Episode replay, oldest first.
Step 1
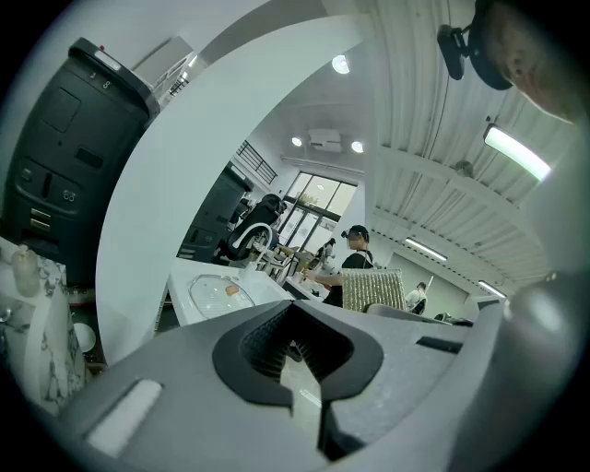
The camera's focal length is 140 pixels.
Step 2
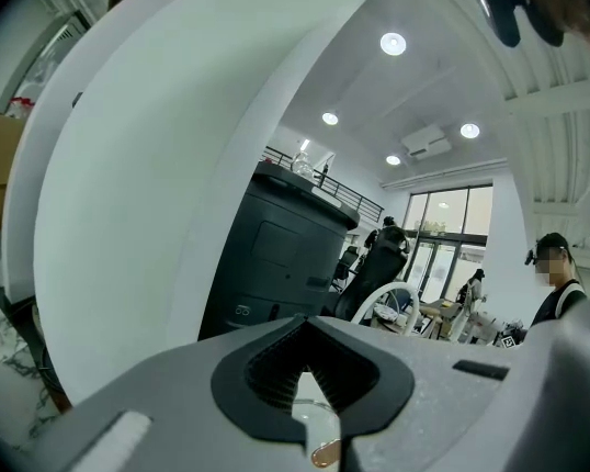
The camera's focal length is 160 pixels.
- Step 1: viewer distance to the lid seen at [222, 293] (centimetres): 56
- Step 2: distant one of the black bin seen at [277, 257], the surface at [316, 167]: surface at [316, 167]
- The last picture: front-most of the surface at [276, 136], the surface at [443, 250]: surface at [443, 250]
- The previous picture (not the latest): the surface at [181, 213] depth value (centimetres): 31
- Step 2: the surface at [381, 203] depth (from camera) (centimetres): 628
